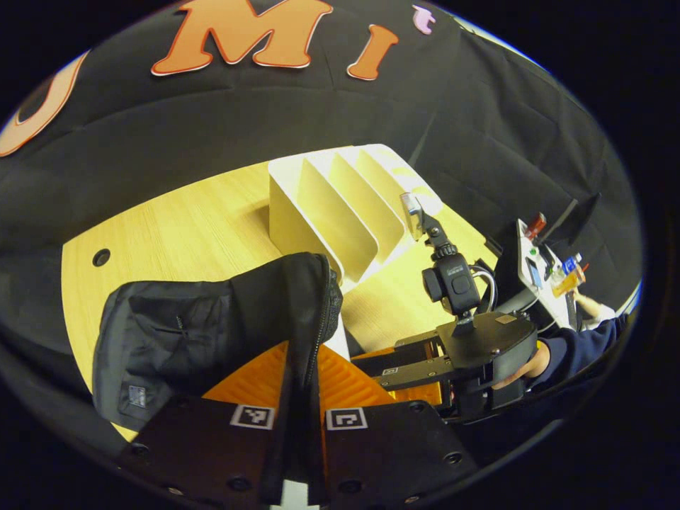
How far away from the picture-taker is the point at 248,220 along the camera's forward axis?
0.477m

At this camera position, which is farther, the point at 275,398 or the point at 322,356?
the point at 322,356

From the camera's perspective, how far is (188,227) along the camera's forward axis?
0.417m

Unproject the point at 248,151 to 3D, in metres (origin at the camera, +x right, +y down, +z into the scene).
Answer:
(-0.245, -0.335, 0.540)

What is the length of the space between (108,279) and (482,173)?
1394 millimetres

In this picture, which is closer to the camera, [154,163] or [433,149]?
[154,163]

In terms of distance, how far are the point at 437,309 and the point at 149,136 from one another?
77.1 cm

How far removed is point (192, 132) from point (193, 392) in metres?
0.576

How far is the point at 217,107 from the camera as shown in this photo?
343 mm

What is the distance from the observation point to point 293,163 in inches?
14.23

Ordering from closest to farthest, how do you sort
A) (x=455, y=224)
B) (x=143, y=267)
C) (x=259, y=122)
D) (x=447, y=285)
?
(x=447, y=285) < (x=143, y=267) < (x=259, y=122) < (x=455, y=224)

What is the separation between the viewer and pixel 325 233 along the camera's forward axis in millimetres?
440

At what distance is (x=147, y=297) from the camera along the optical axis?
0.790 feet

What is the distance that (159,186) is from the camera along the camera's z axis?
0.415 metres

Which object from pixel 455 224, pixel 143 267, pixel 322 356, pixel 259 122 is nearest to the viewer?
pixel 322 356

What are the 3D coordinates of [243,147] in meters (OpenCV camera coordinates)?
(-0.250, -0.340, 0.515)

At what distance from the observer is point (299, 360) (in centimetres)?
10.9

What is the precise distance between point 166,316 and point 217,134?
0.476m

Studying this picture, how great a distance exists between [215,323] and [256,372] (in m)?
0.219

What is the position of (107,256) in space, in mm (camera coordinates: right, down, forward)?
(-511, -3, 302)

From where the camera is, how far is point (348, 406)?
75 millimetres

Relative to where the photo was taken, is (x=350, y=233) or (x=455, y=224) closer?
(x=350, y=233)

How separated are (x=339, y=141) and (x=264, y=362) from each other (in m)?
0.802
